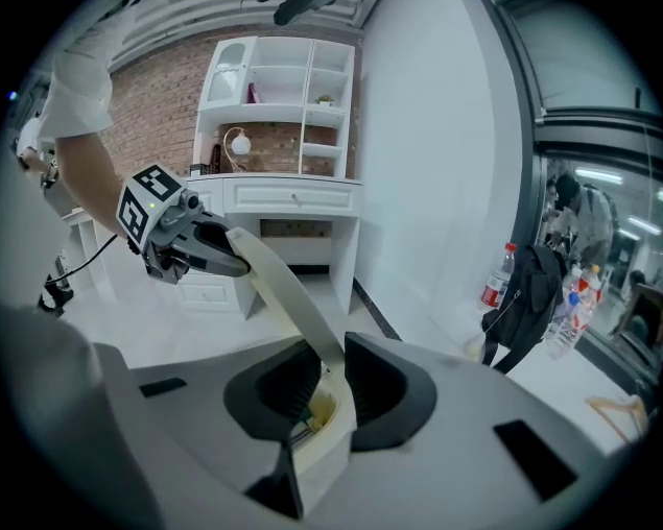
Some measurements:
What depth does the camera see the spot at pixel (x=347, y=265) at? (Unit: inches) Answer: 34.6
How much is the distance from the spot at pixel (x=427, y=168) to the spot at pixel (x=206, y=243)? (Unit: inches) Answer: 26.9
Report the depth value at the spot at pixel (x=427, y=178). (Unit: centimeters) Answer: 47.8
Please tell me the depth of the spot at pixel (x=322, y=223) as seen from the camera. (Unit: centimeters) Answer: 132.7
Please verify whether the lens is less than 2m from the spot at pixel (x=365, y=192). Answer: yes
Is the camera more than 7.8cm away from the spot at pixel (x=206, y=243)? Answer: yes
